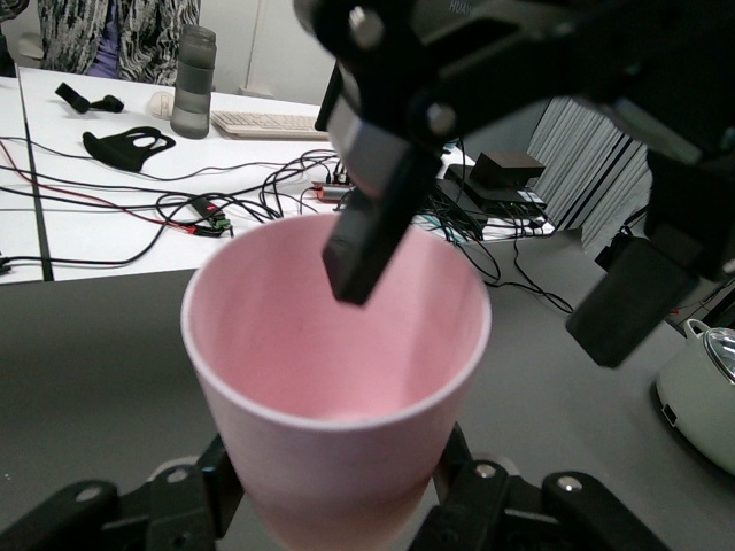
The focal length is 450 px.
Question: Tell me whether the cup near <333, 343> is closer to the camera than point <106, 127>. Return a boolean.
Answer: true

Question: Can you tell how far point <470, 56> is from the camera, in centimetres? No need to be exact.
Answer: 8 centimetres

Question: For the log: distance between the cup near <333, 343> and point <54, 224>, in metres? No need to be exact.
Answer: 0.69 metres

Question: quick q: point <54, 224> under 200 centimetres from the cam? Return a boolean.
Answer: true

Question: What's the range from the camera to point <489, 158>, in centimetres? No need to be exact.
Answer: 118 centimetres

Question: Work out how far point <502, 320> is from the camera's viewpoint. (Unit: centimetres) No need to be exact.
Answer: 84 centimetres

